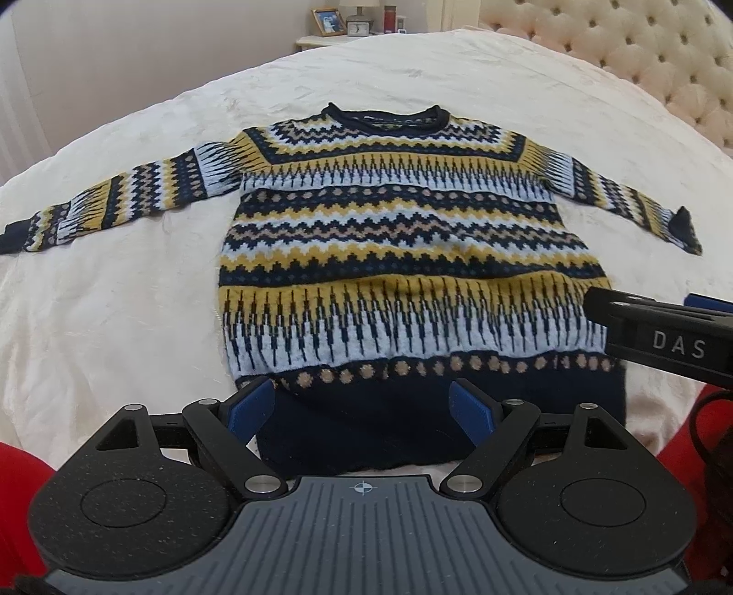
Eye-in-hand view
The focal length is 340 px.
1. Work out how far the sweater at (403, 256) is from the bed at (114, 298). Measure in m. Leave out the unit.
0.285
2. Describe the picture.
A patterned long-sleeved sweater lies spread out on a bed with a pale cover, with a black gripper in the foreground and a small table in the background.
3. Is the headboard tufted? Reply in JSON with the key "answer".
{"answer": "yes"}
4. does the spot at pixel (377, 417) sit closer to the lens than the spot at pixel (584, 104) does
Yes
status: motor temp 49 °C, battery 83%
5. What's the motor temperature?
49 °C
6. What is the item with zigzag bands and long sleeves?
It is a knitted sweater.
